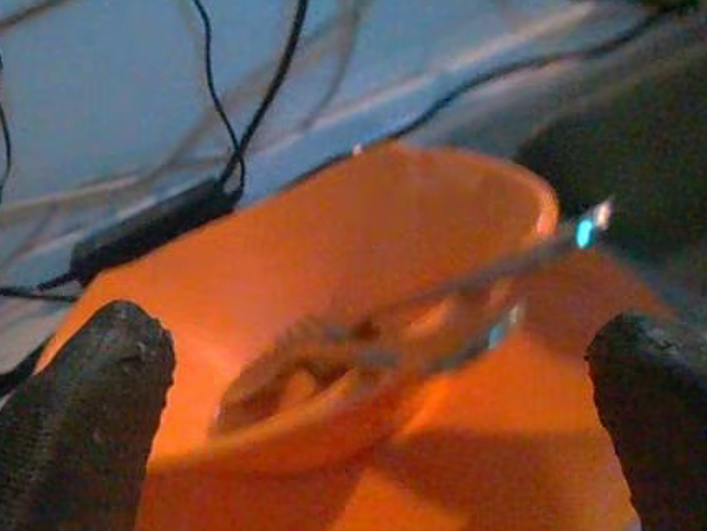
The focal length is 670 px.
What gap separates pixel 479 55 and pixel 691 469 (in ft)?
1.68

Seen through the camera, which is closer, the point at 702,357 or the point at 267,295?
the point at 702,357

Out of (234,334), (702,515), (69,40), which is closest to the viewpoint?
(702,515)

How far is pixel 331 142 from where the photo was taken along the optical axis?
55.0cm

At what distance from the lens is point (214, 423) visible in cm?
27.2

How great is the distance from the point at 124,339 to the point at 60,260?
50.4 centimetres

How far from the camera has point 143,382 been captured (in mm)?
88

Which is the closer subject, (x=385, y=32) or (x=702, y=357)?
(x=702, y=357)

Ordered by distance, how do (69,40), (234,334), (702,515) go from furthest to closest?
(69,40) > (234,334) > (702,515)

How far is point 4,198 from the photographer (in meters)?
0.53

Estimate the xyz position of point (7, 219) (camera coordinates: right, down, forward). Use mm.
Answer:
(-286, -38, 536)

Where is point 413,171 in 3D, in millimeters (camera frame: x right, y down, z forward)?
(24, -38, 280)

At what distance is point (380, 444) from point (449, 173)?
0.11m

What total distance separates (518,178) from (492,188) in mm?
15

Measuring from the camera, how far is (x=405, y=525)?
187mm

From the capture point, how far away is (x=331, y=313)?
0.976ft

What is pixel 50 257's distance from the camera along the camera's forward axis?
54.5 centimetres

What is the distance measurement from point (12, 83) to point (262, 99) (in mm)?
188

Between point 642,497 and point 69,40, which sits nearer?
point 642,497

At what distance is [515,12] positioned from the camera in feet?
1.77

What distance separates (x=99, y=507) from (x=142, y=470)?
0.050ft

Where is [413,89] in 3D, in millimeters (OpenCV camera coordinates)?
(47, -142, 551)

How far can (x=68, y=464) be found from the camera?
66 millimetres
